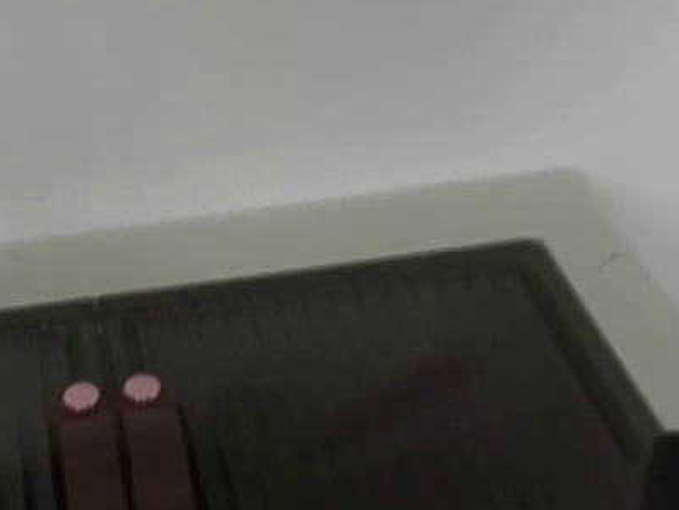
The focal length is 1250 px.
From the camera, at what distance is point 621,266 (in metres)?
0.550

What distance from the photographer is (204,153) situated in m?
0.546

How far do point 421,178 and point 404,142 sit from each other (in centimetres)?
2.2

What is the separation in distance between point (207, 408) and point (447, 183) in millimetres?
175

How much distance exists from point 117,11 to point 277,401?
166mm

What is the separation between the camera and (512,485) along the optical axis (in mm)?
451

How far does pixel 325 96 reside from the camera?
54.5cm

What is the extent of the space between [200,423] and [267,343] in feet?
0.165

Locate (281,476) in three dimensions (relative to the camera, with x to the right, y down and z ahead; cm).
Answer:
(-2.1, 7.9, 44.8)

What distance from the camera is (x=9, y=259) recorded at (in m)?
0.539

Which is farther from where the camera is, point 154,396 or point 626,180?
point 626,180

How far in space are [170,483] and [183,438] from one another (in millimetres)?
22

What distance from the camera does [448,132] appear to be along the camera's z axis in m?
0.572

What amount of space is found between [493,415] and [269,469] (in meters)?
0.085

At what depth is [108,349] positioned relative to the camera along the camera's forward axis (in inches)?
19.53

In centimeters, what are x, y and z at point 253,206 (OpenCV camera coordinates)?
(-3.9, -2.2, 57.1)

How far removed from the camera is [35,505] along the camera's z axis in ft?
1.418

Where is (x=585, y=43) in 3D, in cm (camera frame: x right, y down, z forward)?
(9.8, -8.6, 56.2)

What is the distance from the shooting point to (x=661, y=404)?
483 millimetres

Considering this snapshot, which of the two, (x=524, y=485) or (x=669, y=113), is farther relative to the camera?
(x=669, y=113)

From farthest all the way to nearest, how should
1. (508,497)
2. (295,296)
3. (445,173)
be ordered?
(445,173) → (295,296) → (508,497)

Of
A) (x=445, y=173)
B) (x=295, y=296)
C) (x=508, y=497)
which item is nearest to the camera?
(x=508, y=497)

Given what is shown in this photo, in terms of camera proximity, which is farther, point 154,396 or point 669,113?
point 669,113
